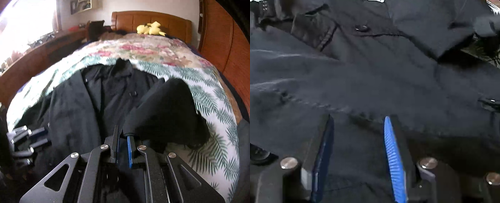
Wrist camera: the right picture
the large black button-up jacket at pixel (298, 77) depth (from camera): 231 millimeters.
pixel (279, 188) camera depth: 66 millimeters.
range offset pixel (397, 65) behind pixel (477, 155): 129 millimeters.
